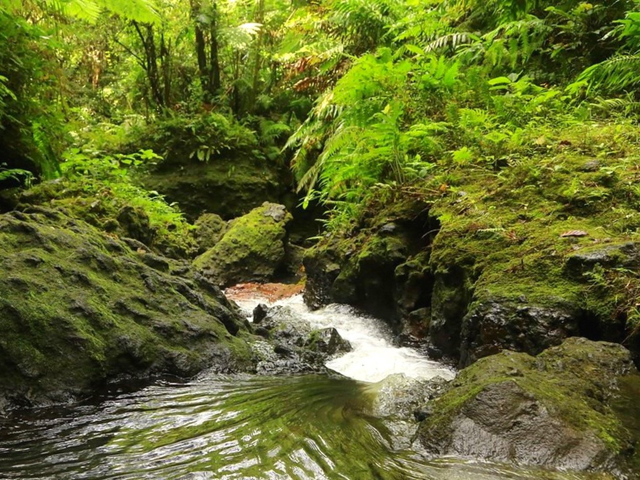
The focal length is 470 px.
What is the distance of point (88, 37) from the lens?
515 inches

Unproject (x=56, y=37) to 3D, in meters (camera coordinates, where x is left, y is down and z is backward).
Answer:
(3.92, -3.00, -7.03)

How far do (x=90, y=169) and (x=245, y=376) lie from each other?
15.0ft

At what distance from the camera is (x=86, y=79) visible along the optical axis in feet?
46.4

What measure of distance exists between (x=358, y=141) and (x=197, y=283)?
279 cm

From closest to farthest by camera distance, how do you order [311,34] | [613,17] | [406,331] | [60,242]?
[60,242] → [406,331] → [613,17] → [311,34]

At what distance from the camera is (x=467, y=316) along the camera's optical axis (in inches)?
133

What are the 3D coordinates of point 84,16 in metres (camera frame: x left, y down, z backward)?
(2.54, -2.42, -5.12)

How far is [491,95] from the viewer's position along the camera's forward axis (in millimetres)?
6134

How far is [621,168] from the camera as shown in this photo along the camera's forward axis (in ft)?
12.9

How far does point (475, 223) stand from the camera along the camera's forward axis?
13.6 ft

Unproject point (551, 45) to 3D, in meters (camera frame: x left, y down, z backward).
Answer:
(-3.42, -2.88, -7.02)

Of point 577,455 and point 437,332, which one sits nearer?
point 577,455

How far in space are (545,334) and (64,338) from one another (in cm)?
302

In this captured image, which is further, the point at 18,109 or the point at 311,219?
the point at 311,219

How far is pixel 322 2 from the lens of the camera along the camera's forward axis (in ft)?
35.4

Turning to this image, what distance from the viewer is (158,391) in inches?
118

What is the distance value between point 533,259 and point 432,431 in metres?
1.78

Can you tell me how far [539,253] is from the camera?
3.49 meters

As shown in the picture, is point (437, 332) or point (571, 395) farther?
point (437, 332)

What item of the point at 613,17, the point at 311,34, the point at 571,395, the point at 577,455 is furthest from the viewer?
the point at 311,34

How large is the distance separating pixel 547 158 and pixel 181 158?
30.3 ft

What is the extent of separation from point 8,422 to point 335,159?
4863 mm
